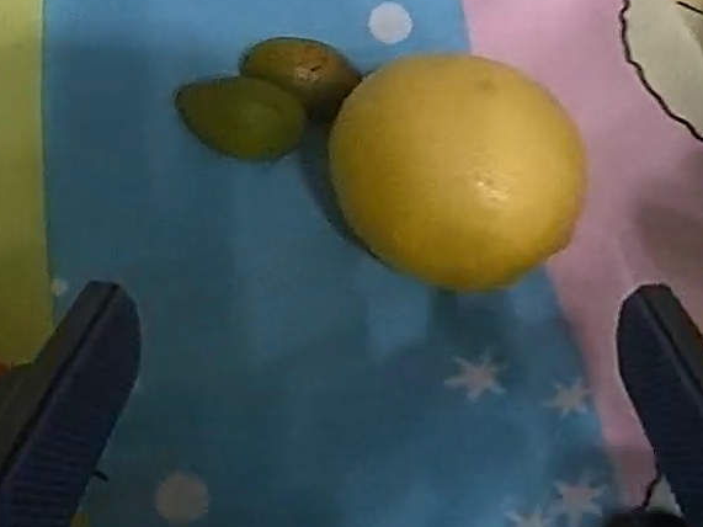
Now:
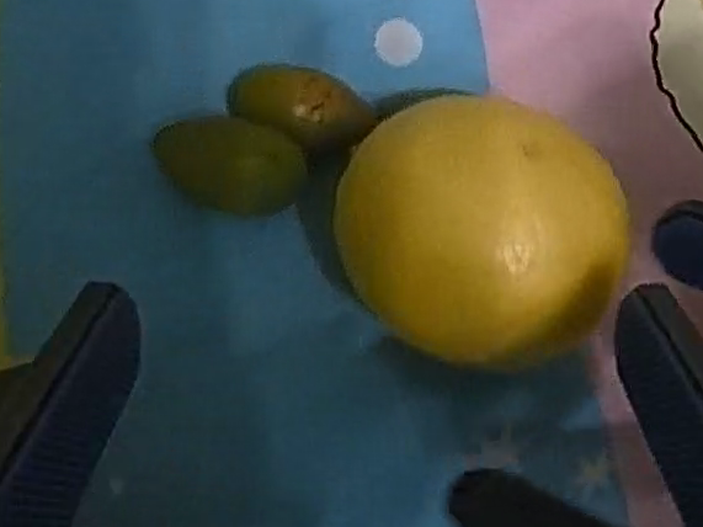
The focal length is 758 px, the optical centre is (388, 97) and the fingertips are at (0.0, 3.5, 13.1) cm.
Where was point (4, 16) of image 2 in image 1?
out of view
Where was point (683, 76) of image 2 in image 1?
[651, 50]
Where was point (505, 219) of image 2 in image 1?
[478, 160]
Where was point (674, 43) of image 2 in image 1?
[642, 22]
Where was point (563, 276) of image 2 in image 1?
[531, 209]
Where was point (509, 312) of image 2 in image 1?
[475, 230]
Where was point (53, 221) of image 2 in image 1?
[89, 165]
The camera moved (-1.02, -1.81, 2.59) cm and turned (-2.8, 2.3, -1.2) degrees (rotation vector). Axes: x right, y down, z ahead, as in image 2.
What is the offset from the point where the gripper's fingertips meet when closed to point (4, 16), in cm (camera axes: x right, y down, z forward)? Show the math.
Match in image 1: out of view, so can't triangulate
Depth by eye ≈ 13.5 cm
Right of the camera ≈ -7.6 cm
Down from the camera ≈ -1.6 cm
Offset = (right, down, depth) - fingertips = (-7.6, -1.6, 13.5) - (0.0, 3.5, 13.1) = (-7.6, -5.1, 0.4) cm
Between the fingers? no
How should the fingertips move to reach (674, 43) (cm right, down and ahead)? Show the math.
Match in image 1: (642, 22)
Lens distortion: noticeable, but triangulation still works here
With the camera's turn undone = (642, 22) rotated by (2.8, -2.3, 1.2) degrees = (612, -9)
Parallax in x = 612 - 674 = -62 px
Pixels from centre = 612 - 388 = 224 px
Depth = (focal length · move right - pixels from centre · move ahead) / parallax = (758 · (-1.02) - 224 · 2.59) / (-62) = (-773.16 - 580.16) / (-62) = -1353.32 / (-62) = 21.8 cm
Right of the camera ≈ 8.7 cm
Down from the camera ≈ -1.6 cm
Offset = (right, down, depth) - fingertips = (8.7, -1.6, 21.8) - (0.0, 3.5, 13.1) = (8.7, -5.1, 8.7) cm
Between the fingers? no
